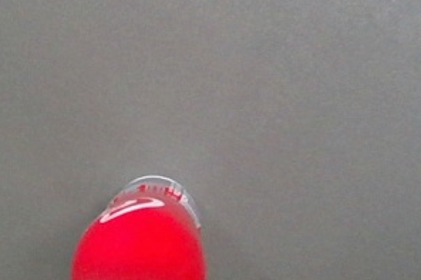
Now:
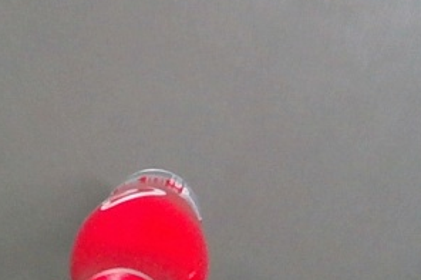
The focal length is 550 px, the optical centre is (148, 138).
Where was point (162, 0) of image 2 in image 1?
out of view
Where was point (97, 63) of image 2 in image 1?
out of view
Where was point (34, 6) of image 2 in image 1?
out of view
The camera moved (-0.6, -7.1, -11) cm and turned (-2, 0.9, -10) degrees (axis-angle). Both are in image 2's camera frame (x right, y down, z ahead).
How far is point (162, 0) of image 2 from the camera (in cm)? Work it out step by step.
In image 1: out of view, so can't triangulate
Depth: about 40.2 cm
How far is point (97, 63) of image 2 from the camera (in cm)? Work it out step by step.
In image 1: out of view, so can't triangulate
Depth: about 40.8 cm
